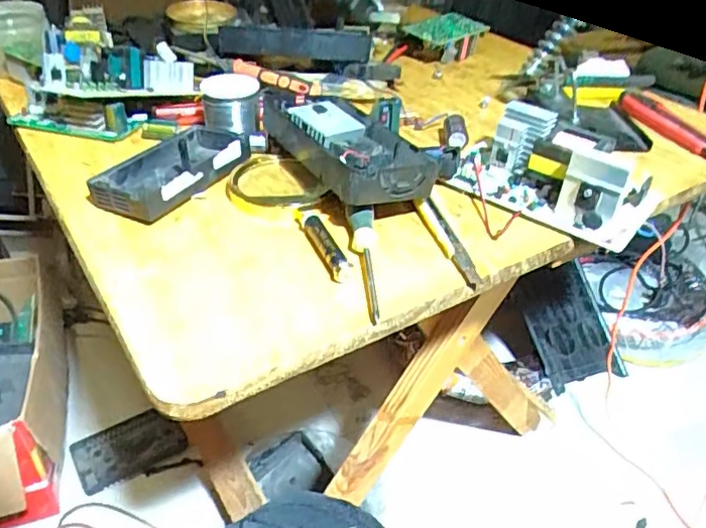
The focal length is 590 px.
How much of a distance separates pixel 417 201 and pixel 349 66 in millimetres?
278

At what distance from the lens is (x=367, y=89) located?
628mm

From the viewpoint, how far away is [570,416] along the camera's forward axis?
3.186 ft

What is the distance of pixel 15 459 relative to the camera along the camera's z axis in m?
0.719

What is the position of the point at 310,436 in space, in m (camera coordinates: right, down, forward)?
(-0.064, 0.258, 0.879)

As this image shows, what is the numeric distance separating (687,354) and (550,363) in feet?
0.998

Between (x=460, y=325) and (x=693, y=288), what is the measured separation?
79.2 centimetres

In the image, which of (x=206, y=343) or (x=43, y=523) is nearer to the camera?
(x=206, y=343)

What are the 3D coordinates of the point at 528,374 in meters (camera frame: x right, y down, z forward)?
(0.293, 0.184, 0.980)

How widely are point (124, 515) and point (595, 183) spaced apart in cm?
75.9

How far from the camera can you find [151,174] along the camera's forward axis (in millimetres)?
453

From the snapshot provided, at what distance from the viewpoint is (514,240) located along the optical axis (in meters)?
0.440

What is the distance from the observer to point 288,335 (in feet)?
1.163

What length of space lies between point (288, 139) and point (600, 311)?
33.24 inches

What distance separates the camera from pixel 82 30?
1.932ft

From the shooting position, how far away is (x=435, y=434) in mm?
966

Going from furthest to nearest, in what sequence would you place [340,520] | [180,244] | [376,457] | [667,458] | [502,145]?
[667,458] → [376,457] → [502,145] → [180,244] → [340,520]

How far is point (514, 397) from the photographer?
86.5cm

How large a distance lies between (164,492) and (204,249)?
0.572 m

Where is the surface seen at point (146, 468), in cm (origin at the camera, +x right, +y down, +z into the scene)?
(-30.8, 30.5, 88.1)

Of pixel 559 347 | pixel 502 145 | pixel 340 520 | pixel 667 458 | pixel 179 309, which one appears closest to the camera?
pixel 340 520

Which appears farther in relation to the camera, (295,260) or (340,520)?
(295,260)

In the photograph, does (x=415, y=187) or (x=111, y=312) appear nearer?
(x=111, y=312)
